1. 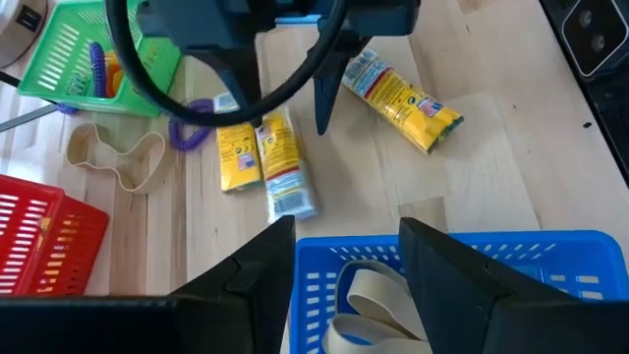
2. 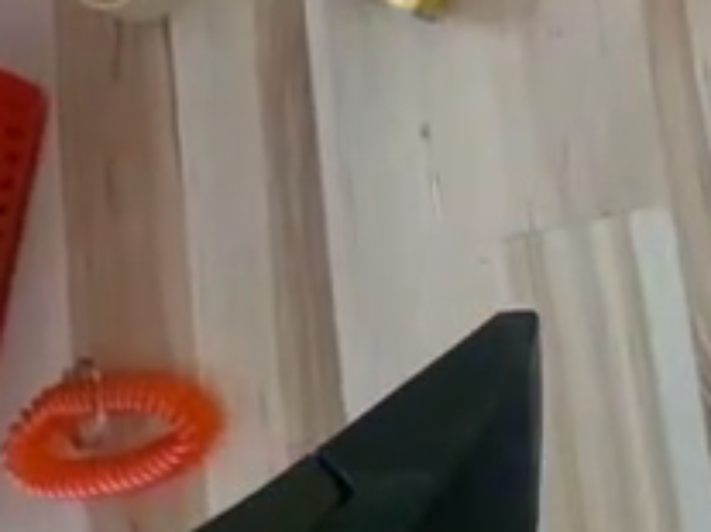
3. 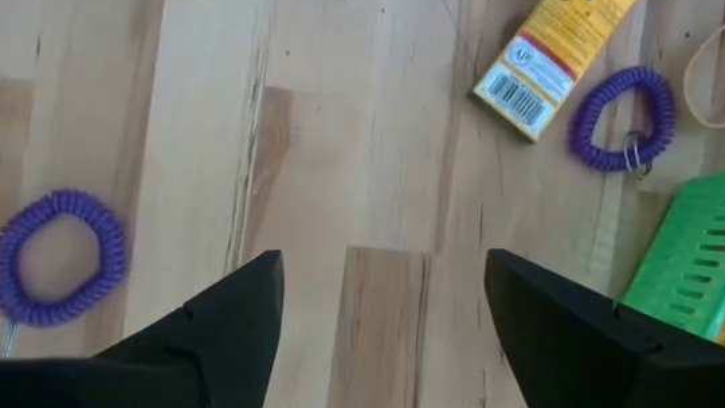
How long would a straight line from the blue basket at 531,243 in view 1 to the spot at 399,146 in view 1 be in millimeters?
112 millimetres
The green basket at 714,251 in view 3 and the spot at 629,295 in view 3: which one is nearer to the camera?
The green basket at 714,251 in view 3
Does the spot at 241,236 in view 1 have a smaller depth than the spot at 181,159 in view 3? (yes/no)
No
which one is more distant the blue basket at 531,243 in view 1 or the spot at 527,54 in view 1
The spot at 527,54 in view 1
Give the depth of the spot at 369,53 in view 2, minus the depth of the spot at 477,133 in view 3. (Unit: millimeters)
72 millimetres
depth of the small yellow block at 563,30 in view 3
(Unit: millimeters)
189 millimetres
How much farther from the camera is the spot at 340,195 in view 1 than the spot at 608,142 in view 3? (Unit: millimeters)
33 millimetres
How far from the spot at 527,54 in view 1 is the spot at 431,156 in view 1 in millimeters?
100 millimetres
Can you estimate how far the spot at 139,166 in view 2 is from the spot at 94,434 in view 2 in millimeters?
70 millimetres
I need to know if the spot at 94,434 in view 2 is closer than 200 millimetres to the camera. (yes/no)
No
